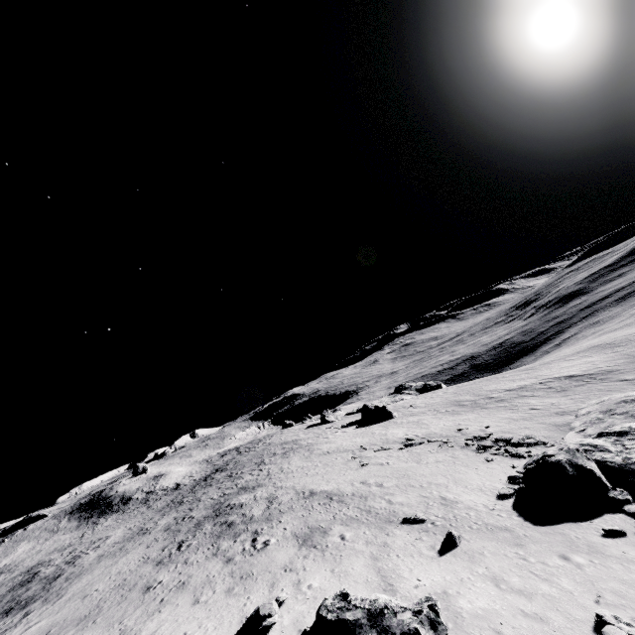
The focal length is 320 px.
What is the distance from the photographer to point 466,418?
36000 millimetres

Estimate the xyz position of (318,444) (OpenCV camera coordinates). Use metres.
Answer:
(0.18, 15.68, 39.34)

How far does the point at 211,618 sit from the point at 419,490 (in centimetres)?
1224

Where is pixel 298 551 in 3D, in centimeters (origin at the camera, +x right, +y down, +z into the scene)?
(-89, 1070, 1454)

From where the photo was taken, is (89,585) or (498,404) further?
(498,404)

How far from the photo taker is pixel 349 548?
1341 cm

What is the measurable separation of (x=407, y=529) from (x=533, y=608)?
610 cm

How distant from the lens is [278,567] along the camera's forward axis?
13539 mm

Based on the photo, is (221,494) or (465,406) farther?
(465,406)

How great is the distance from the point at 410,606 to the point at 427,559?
3.98m

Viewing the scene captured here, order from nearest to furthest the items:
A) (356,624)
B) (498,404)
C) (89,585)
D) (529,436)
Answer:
1. (356,624)
2. (89,585)
3. (529,436)
4. (498,404)

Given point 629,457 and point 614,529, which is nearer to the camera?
point 614,529

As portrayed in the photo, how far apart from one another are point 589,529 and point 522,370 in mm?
52144

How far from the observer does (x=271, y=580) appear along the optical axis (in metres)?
12.6

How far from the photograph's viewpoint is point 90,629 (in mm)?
14148

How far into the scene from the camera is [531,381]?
45.3 metres

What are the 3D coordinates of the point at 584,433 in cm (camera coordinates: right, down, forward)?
(1946, 841, 2311)

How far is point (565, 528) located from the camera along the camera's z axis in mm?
12586

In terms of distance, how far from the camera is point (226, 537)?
19.4 meters

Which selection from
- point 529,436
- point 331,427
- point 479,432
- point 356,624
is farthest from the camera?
point 331,427

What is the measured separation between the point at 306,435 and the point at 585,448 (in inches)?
1497

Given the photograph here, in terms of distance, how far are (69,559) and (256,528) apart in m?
31.9

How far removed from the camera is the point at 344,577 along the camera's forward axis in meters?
11.2
